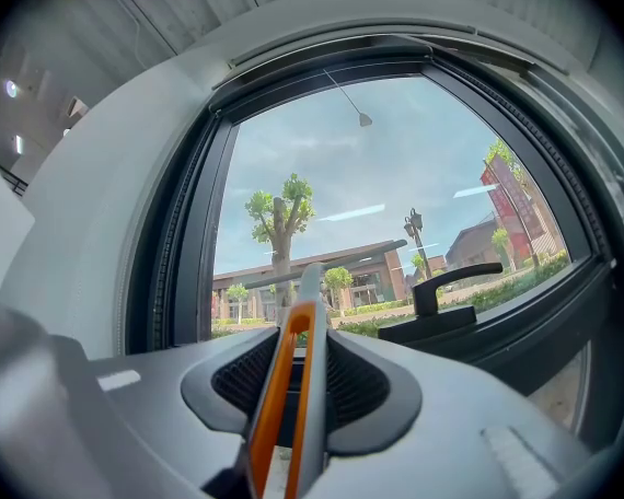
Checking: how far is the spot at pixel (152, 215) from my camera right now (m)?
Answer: 0.268 m
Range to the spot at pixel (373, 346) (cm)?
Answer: 7.0 cm
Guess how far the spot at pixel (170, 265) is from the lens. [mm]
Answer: 255 mm
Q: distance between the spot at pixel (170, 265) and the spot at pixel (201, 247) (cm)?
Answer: 8.9 cm
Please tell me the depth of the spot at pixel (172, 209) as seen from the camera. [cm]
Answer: 28.4 cm
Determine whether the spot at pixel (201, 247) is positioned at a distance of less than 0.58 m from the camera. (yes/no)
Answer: Yes
